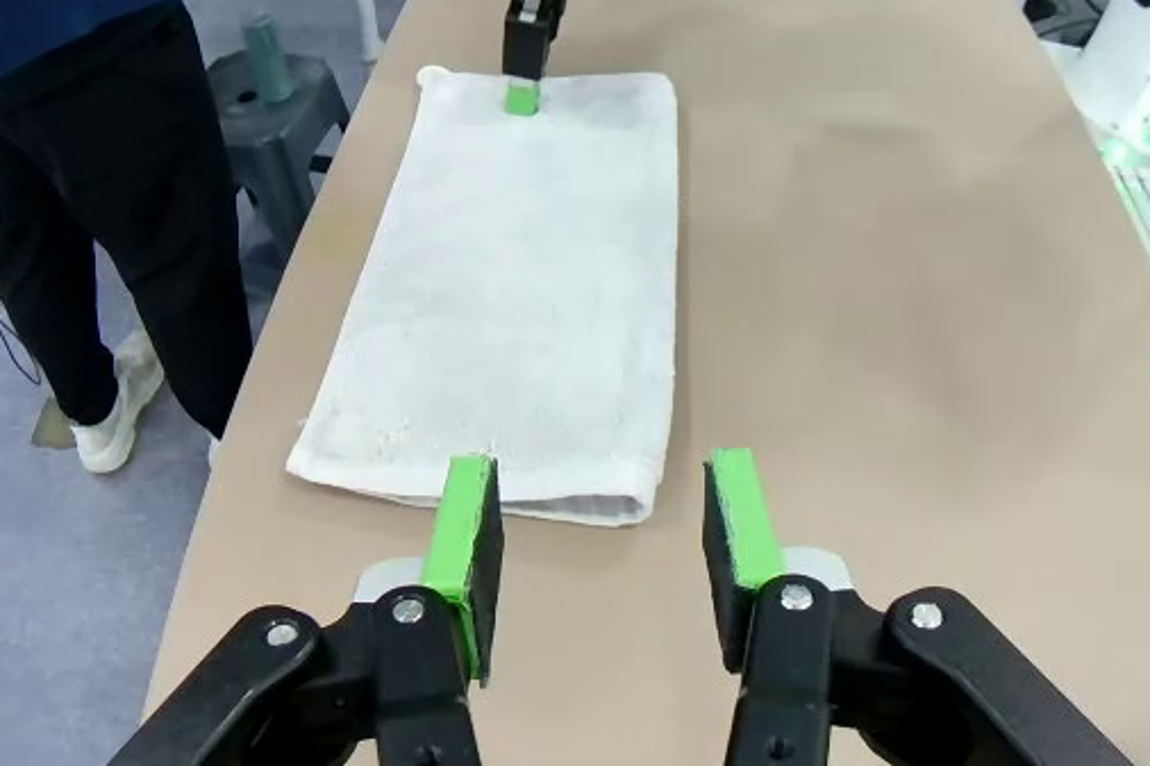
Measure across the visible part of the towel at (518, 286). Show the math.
True size ≈ 18.8 cm
Opposite edges: (363, 268), (672, 305)
Apparent size = √((672 − 363)² + (305 − 268)²) = 311 px
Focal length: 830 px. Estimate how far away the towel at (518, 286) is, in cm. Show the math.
Depth = focal length × true size / apparent size = 830 × 18.8 / 311 = 50.2 cm
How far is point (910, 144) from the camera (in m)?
0.59
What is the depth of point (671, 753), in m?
0.32
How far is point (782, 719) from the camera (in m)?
0.08
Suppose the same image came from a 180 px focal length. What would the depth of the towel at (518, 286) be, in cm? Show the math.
Depth = focal length × true size / apparent size = 180 × 18.8 / 311 = 10.9 cm
